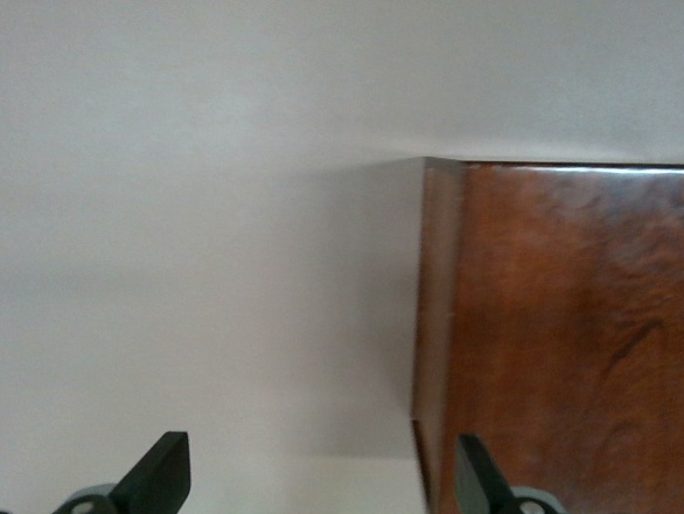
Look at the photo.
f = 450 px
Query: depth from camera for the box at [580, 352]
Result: 35.1 cm
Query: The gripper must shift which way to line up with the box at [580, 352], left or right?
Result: right
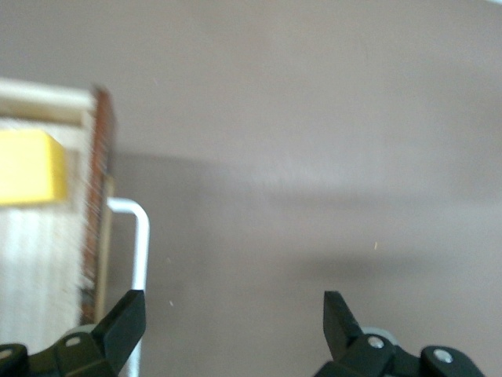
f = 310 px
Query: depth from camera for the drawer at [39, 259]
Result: 30.0 cm
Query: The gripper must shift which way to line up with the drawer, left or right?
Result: left
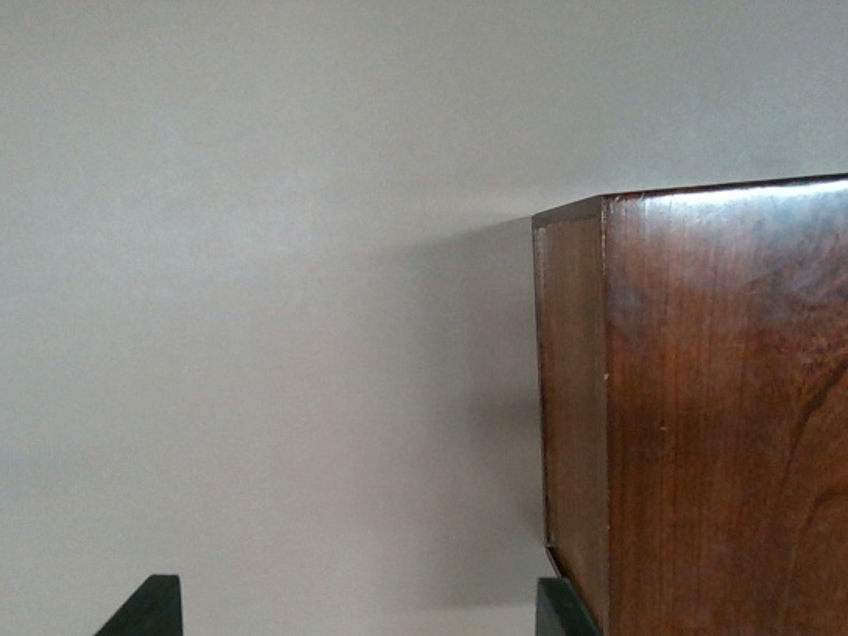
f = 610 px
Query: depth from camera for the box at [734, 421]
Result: 39.4 cm
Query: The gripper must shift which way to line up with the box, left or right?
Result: right
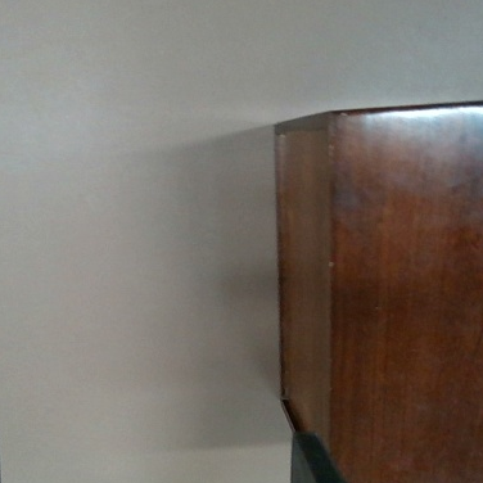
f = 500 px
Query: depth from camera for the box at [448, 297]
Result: 38.8 cm
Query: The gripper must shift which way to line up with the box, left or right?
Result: right
